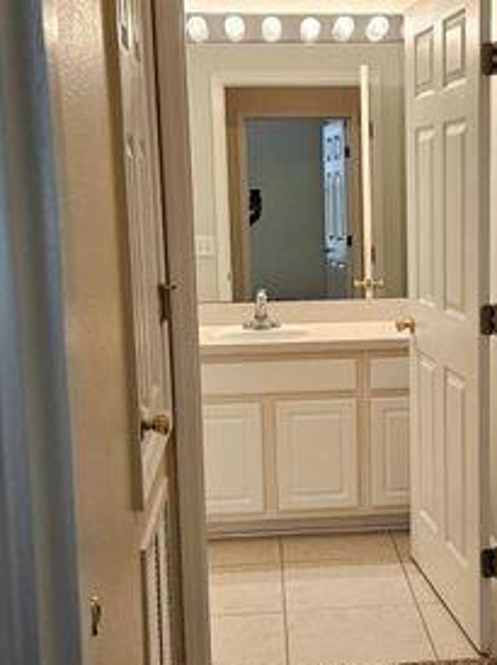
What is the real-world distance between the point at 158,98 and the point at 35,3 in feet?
7.08

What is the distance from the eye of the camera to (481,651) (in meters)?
3.04

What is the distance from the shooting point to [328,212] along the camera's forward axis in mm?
4579

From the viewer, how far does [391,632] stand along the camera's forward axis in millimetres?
3268

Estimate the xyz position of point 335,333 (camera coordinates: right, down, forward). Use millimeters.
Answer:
(384, 6, 4351)

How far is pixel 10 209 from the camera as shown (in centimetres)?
60

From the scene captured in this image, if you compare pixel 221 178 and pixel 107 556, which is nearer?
pixel 107 556

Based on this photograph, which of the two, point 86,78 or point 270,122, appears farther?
point 270,122

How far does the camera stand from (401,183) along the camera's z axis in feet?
14.9

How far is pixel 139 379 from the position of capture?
2.18 metres

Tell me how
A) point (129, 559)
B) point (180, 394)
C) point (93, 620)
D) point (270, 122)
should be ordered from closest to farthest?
point (93, 620) → point (129, 559) → point (180, 394) → point (270, 122)

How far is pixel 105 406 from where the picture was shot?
1.68 m

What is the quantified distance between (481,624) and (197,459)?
103 centimetres

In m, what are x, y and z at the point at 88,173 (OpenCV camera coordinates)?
(-0.24, -0.25, 1.61)

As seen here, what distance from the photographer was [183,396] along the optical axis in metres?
2.85

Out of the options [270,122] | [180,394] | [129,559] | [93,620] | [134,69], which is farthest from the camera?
[270,122]

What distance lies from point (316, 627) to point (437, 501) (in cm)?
60

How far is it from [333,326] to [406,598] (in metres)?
1.41

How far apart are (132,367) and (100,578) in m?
0.58

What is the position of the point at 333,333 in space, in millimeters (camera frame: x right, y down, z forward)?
(374, 6, 4356)

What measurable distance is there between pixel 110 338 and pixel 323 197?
2903 millimetres

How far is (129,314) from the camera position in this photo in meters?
2.05

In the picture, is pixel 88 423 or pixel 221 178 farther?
pixel 221 178
